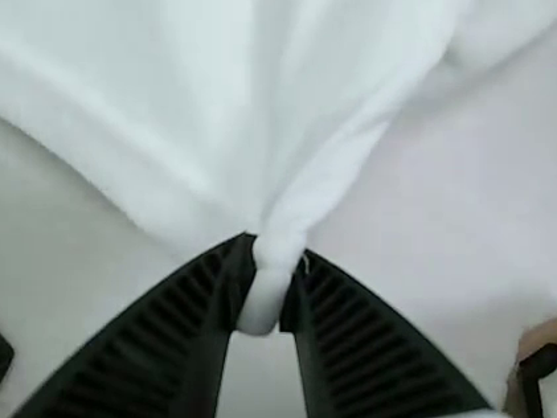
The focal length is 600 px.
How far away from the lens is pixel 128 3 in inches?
6.40

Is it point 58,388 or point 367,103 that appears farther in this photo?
point 367,103

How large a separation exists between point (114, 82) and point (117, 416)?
0.340 feet

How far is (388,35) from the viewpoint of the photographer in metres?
0.134

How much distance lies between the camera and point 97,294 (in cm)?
21.0

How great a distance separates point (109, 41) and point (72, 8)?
0.015m

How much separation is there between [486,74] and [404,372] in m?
0.107

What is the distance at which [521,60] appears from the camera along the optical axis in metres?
0.167

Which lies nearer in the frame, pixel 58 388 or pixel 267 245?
pixel 58 388

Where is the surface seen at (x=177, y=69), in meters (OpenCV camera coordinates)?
(-0.027, -0.037, 0.158)

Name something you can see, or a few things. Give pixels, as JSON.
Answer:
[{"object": "white shirt", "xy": [245, 50]}]

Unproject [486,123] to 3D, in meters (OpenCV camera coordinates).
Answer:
(0.062, -0.025, 0.175)

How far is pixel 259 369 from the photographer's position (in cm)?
22.0

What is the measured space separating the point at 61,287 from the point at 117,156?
6.8 centimetres

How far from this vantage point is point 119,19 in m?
0.164

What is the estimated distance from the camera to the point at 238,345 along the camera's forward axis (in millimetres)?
216

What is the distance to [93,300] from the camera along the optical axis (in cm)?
21.2

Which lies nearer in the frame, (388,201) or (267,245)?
(267,245)
